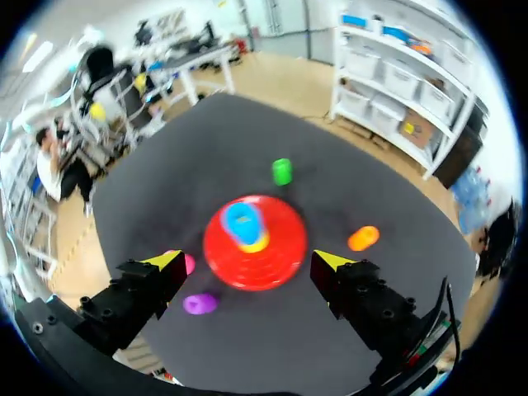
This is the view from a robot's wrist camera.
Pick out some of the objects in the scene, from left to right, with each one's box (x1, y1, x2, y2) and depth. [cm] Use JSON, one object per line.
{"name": "pink plastic cylinder", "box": [163, 250, 196, 275], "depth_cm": 28.5}
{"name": "purple plastic cylinder", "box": [183, 294, 218, 315], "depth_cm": 21.1}
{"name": "red round plate", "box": [204, 196, 307, 291], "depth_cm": 25.1}
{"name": "green plastic cylinder", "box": [272, 158, 292, 186], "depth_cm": 31.6}
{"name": "clear plastic bin", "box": [340, 88, 370, 116], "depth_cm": 117.8}
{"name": "orange plastic cylinder", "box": [347, 226, 380, 252], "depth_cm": 22.6}
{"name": "clear plastic bin", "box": [371, 95, 406, 134], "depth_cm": 95.9}

